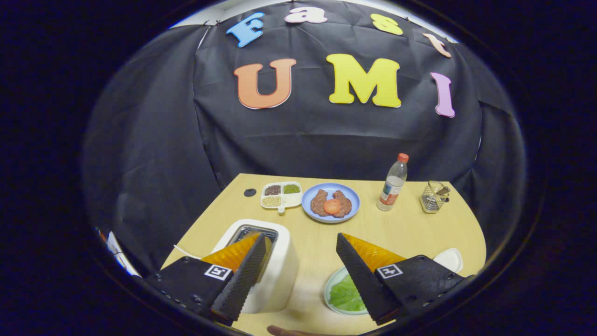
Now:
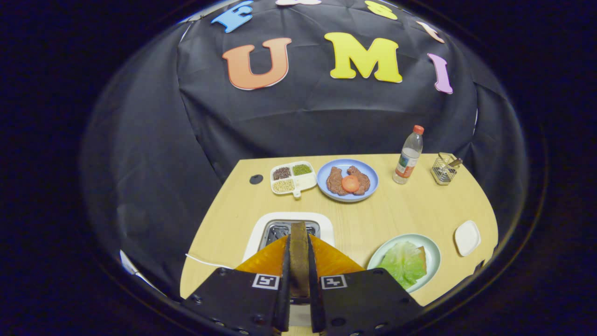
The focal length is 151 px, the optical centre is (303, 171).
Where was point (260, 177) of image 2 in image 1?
[253, 191]
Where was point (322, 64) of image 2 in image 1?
[323, 88]
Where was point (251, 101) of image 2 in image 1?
[256, 120]
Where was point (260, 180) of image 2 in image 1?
[253, 194]
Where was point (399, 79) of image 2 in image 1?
[398, 104]
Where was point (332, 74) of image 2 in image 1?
[331, 99]
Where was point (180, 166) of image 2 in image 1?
[185, 170]
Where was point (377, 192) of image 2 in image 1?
[356, 216]
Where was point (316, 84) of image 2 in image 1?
[316, 107]
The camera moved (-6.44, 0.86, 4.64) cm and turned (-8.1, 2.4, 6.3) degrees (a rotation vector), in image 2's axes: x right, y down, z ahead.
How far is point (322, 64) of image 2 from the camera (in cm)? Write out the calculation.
In image 1: (323, 88)
Lens distortion: too large to triangulate
Depth ~ 48.1 cm
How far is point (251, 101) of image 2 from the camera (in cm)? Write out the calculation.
In image 1: (256, 120)
Lens distortion: too large to triangulate
Depth ~ 59.0 cm
